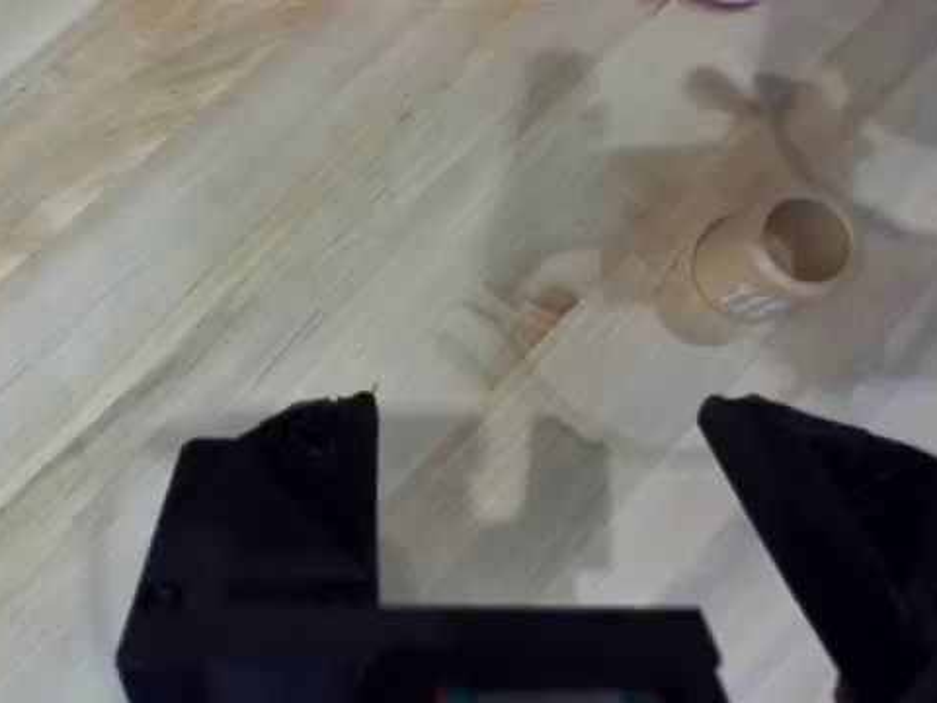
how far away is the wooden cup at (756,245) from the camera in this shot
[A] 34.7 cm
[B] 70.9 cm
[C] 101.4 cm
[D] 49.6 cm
[A] 34.7 cm

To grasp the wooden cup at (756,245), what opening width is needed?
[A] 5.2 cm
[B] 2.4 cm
[A] 5.2 cm

